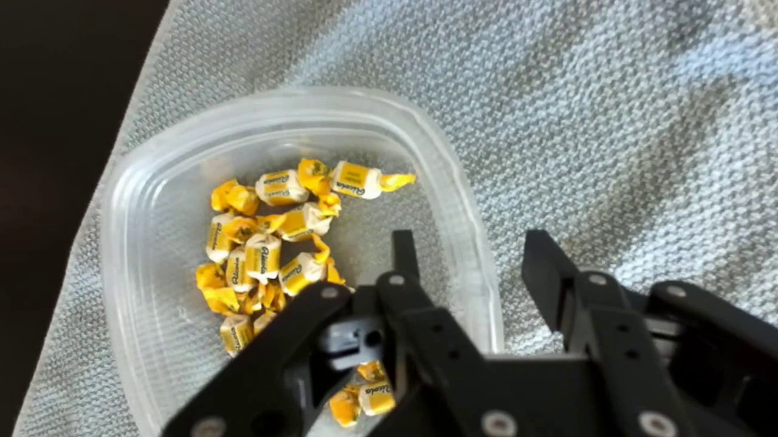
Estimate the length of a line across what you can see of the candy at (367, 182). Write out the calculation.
Real span ≈ 3.2 cm
Endpoints: (330, 175), (398, 188)
Apparent span = √((398 − 330)² + (188 − 175)²) = 69 px
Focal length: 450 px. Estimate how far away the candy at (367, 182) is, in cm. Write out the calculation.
Distance from the camera = focal length × real span ÷ apparent span = 450 × 3.2 ÷ 69 = 20.9 cm
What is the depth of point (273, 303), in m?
0.223
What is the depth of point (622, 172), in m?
0.188
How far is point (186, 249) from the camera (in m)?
0.236
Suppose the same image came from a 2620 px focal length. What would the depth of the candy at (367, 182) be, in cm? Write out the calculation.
Distance from the camera = focal length × real span ÷ apparent span = 2620 × 3.2 ÷ 69 = 121.5 cm
